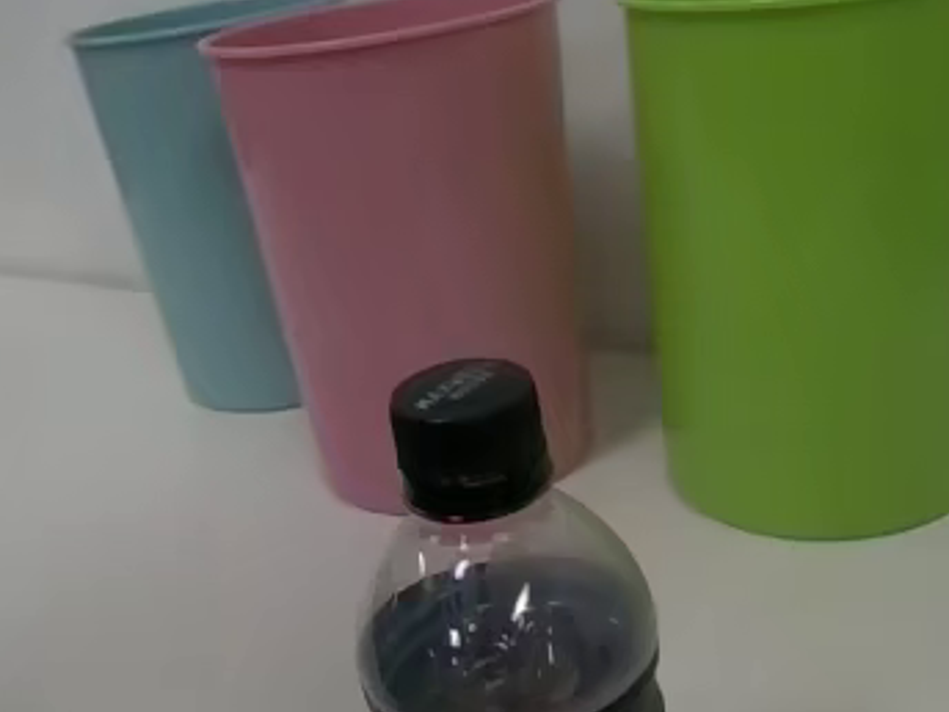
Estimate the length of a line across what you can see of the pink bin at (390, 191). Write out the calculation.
Real size ≈ 14.0 cm
Opposite edges: (272, 278), (568, 212)
Apparent size = sqrt((568 - 272)^2 + (278 - 212)^2) = 303 px
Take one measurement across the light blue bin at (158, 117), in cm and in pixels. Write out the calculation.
Real size ≈ 26.7 cm
Opposite edges: (203, 2), (258, 410)
Apparent size = sqrt((258 - 203)^2 + (410 - 2)^2) = 412 px
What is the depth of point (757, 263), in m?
0.42
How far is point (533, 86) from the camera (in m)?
0.46
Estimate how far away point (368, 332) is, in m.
0.49
